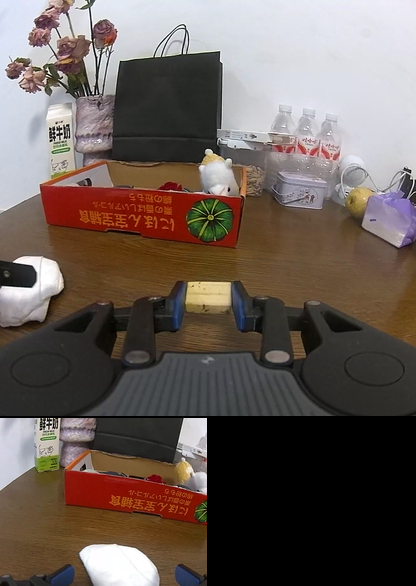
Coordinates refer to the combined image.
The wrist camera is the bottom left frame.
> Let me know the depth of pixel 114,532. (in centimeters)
24.7 cm.
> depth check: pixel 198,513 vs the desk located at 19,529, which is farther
Pixel 198,513.
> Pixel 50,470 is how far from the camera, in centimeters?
48.9 cm.
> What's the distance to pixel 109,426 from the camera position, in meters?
0.448 m.
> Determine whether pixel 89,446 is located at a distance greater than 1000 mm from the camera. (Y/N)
N.
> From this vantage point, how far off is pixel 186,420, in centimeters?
49.0 cm.
